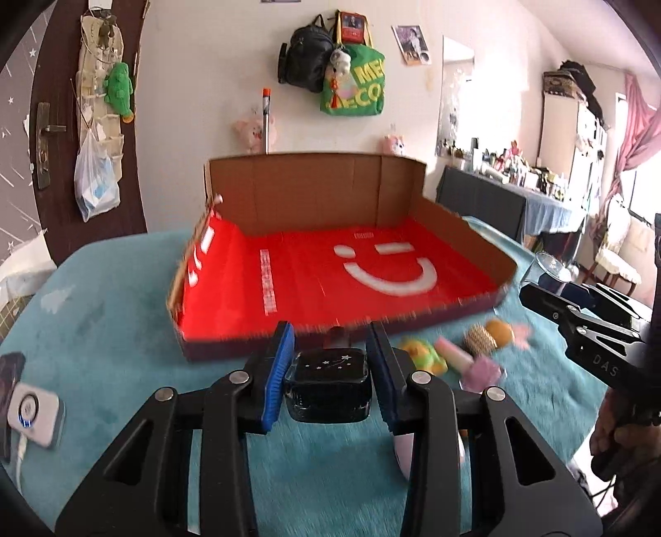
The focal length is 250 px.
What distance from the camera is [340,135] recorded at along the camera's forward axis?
121.8cm

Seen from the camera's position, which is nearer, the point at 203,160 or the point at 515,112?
the point at 203,160

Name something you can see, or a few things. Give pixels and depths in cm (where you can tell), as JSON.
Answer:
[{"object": "teal-covered table", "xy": [108, 314]}, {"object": "dark square bottle", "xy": [326, 382], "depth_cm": 8.3}, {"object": "pink bottle", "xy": [481, 368], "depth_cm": 17.7}, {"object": "cardboard box", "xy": [463, 225], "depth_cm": 32.3}]

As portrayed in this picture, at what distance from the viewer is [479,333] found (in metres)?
0.210

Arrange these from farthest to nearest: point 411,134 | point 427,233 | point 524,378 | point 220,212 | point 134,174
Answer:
point 411,134 → point 134,174 → point 427,233 → point 220,212 → point 524,378

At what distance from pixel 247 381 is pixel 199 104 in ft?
4.391

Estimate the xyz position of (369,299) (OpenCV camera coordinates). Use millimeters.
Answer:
(46, 40, 282)

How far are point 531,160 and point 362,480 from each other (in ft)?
8.542

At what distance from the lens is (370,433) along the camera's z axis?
151mm

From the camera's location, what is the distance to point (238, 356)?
0.193 meters

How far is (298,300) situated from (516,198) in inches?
48.65

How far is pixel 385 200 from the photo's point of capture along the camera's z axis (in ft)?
1.436

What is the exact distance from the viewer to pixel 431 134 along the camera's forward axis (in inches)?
52.66

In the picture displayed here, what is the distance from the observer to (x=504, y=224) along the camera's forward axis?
1065 millimetres

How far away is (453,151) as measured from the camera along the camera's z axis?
54.90 inches

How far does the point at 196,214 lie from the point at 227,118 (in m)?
0.527

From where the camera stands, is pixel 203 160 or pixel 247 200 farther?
pixel 203 160

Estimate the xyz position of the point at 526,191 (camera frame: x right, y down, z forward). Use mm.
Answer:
(1178, -429, 1135)
